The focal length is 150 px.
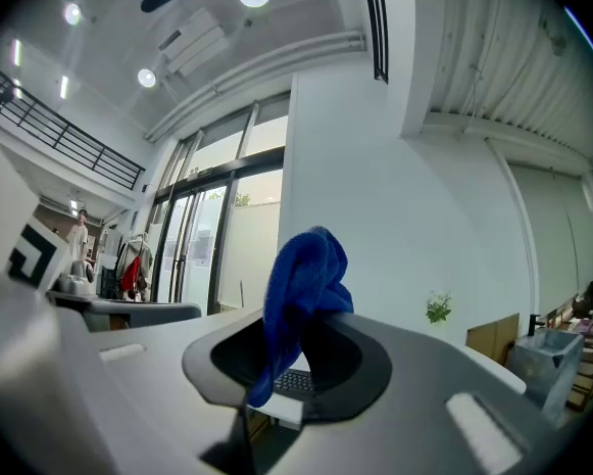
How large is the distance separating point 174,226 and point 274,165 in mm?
2160

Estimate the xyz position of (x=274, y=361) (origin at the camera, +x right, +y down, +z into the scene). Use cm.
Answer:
(-1.3, 7.8, 8.3)

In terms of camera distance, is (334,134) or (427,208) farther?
(334,134)

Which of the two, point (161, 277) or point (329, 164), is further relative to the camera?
point (161, 277)

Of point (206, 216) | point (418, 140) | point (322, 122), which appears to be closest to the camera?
point (418, 140)

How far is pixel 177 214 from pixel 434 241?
362.5 centimetres

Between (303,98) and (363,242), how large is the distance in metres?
2.087

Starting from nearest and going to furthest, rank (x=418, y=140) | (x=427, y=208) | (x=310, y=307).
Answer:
(x=310, y=307) < (x=427, y=208) < (x=418, y=140)

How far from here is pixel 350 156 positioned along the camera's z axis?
49.28 inches

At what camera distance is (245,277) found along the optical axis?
1.673m

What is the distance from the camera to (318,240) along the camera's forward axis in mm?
85

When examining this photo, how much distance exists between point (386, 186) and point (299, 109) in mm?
1510

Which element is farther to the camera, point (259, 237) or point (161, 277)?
point (161, 277)

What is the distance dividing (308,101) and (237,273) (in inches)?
94.10

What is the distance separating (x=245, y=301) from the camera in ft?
5.272

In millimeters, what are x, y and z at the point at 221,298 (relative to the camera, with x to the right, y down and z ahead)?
(-898, 756, 1706)

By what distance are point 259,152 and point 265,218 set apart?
40.54 inches

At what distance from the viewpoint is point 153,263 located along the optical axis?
229.1 centimetres

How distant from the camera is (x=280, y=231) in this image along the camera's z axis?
1.289 metres

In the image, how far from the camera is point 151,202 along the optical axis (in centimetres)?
287.1

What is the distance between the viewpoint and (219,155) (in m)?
2.458

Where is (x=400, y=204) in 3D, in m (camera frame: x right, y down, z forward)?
(0.794, -0.239, 1.038)

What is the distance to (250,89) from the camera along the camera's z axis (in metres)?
2.353
